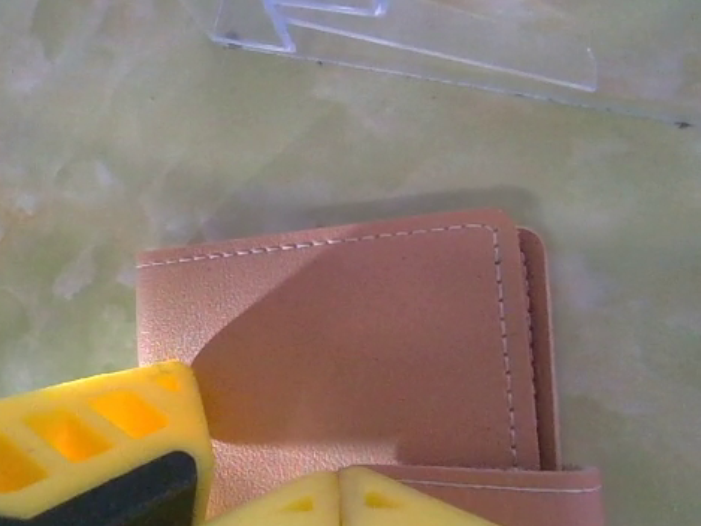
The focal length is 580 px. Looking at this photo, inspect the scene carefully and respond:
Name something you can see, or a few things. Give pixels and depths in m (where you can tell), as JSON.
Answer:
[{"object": "clear plastic tray", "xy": [414, 3]}, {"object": "tan-brown card holder", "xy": [354, 333], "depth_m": 0.104}]

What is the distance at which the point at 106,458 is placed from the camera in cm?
7.0

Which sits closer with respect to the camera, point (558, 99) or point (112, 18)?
point (558, 99)

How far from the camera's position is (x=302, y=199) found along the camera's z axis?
0.391 ft

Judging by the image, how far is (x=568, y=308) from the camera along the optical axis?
104 mm

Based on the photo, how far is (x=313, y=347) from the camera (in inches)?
4.19

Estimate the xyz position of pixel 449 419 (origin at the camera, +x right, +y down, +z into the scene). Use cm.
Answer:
(1.7, 2.7, 9.9)

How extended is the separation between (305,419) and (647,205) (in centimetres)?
7.1

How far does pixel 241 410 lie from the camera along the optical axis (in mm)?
109

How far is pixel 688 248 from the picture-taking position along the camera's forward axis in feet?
0.326

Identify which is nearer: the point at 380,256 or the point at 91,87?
the point at 380,256

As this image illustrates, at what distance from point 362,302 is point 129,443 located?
0.150 feet

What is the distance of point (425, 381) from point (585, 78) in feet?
0.201

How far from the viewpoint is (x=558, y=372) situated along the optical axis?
0.103 metres

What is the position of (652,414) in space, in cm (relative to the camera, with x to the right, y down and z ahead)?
(5.1, 2.6, 9.9)

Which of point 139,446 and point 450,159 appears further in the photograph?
point 450,159

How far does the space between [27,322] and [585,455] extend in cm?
12.5

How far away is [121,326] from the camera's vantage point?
12.9 cm
